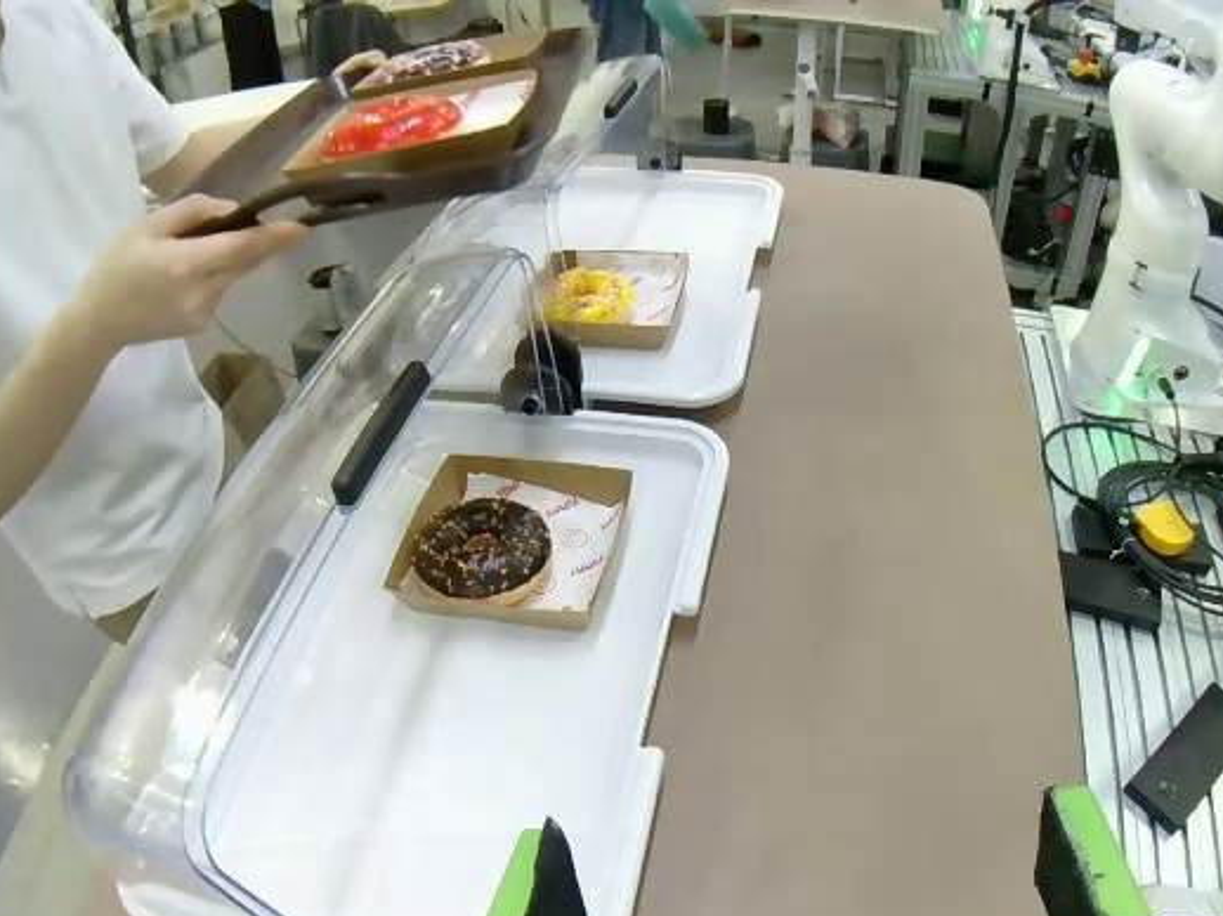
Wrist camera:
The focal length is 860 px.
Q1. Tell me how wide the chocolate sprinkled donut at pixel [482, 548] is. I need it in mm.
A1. 89mm

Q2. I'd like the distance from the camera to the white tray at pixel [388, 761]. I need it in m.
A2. 0.476m

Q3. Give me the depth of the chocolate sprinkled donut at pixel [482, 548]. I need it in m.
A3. 0.550m

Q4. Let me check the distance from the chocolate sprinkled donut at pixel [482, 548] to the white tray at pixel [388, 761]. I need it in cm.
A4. 15.4cm

